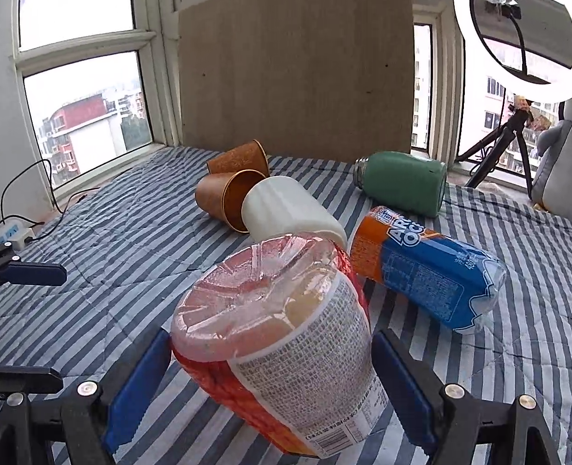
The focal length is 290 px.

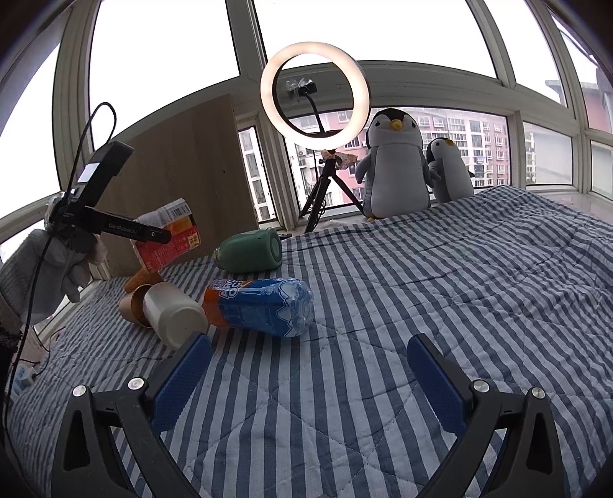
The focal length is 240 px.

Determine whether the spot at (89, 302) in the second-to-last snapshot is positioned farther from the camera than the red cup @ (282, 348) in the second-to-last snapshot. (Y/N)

Y

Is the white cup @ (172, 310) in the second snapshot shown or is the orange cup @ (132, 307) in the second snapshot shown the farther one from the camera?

Depth comparison of the white cup @ (172, 310) in the second snapshot shown and the orange cup @ (132, 307) in the second snapshot shown: the farther is the orange cup.

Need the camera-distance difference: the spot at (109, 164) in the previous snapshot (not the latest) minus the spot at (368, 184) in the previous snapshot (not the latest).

With the spot at (368, 184) in the previous snapshot (not the latest) set to zero depth, the spot at (109, 164) in the previous snapshot (not the latest) sits at 28.3 centimeters.

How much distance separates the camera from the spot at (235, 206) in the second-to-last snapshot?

As far as I can tell, the spot at (235, 206) in the second-to-last snapshot is 31.9 centimeters from the camera.

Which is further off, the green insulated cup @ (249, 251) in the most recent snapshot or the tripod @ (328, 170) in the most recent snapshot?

Checking the green insulated cup @ (249, 251) in the most recent snapshot against the tripod @ (328, 170) in the most recent snapshot, the farther from the camera turns out to be the tripod.

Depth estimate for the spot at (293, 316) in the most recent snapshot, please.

From the lens, the spot at (293, 316) in the most recent snapshot is about 23.5 centimeters away.

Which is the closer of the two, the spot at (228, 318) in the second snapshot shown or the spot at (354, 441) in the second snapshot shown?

The spot at (228, 318) in the second snapshot shown and the spot at (354, 441) in the second snapshot shown differ in depth, and the closer of them is the spot at (354, 441) in the second snapshot shown.

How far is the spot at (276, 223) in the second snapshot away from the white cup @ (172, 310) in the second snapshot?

The spot at (276, 223) in the second snapshot and the white cup @ (172, 310) in the second snapshot are 47.6 centimeters apart.

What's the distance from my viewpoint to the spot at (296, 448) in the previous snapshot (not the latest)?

The spot at (296, 448) in the previous snapshot (not the latest) has a depth from the camera of 10.6 centimeters.

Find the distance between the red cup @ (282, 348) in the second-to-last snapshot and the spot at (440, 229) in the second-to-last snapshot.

As the crow flies, the red cup @ (282, 348) in the second-to-last snapshot to the spot at (440, 229) in the second-to-last snapshot is 31.1 centimeters.

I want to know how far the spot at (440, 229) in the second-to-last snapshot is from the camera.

The photo places the spot at (440, 229) in the second-to-last snapshot at a depth of 32.0 centimeters.

